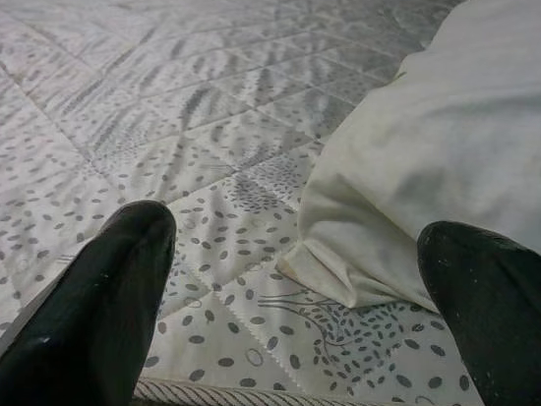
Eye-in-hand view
Depth check: is the spot at (21, 114) in front of the spot at (191, 320) from the camera's point of view? (Y/N)
Answer:
N.
For this image, determine the depth of the spot at (482, 249). Reply in plain English.
Answer:
Roughly 7.7cm.
Tell me the distance from the camera to the spot at (20, 261). Reply in plain English.
Answer:
That's 28.6cm.
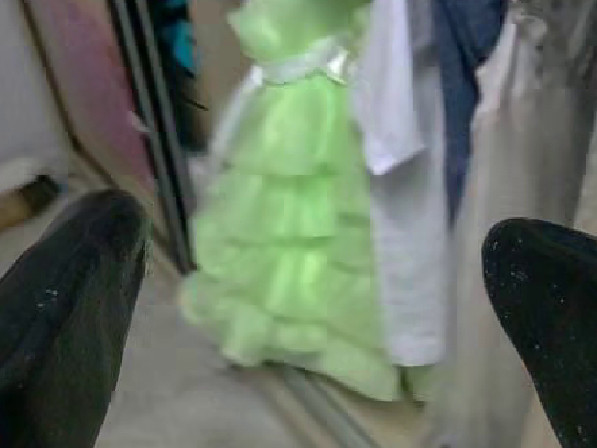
Depth check: is the spot at (106, 267) in front of the spot at (440, 275) from the camera's point of view? (Y/N)
Answer:
Y.
For this image, determine the depth of the spot at (455, 123). Reply in plain English.
Answer:
Roughly 51.6cm.
Tell me the distance from the camera to the spot at (528, 278). Reply in plain English.
Answer:
That's 8.9cm.
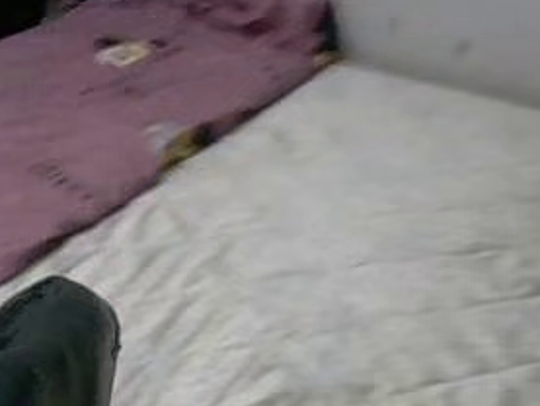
Depth check: is the spot at (98, 323) in front of the spot at (188, 356) from the camera's point of view? (Y/N)
Answer:
Y.
For this image, determine the depth of the spot at (22, 377). Reply in plain English.
Answer:
Roughly 7.2cm.
Tell me the distance from the camera to the spot at (373, 282). Reply in plain English.
Answer:
That's 80.0cm.
